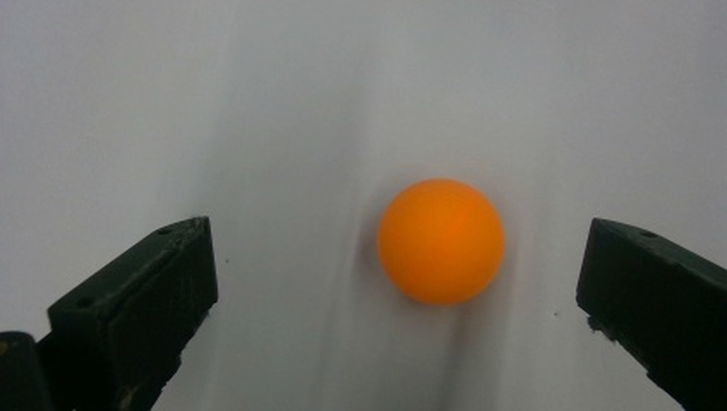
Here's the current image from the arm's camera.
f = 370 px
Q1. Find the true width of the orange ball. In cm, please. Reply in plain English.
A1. For the orange ball, the width is 3.8 centimeters.

